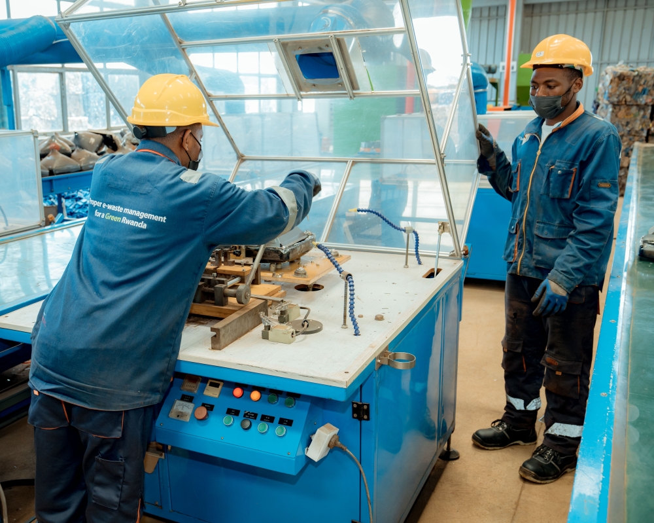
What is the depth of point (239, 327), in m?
1.52
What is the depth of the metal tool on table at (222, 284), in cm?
165.9
